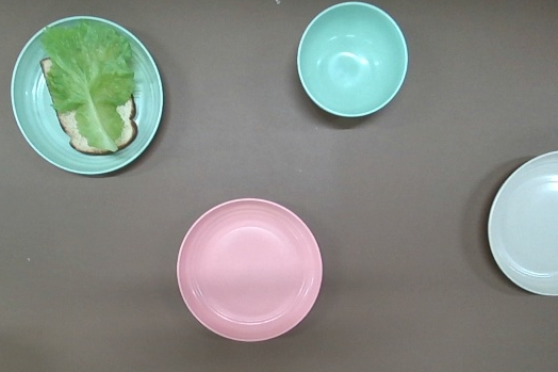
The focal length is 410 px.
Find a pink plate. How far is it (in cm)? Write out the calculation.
Location: (249, 262)
Edge pixels: (177, 269), (321, 269)
Size in pixels = 321 - 177 = 144 px
Actual size ≈ 19.4 cm
Depth = focal length * actual size / size in pixels = 410 * 19.4 / 144 = 55.2 cm
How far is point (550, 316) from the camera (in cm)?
58.7
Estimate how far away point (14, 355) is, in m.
0.606
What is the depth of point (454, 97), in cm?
55.1
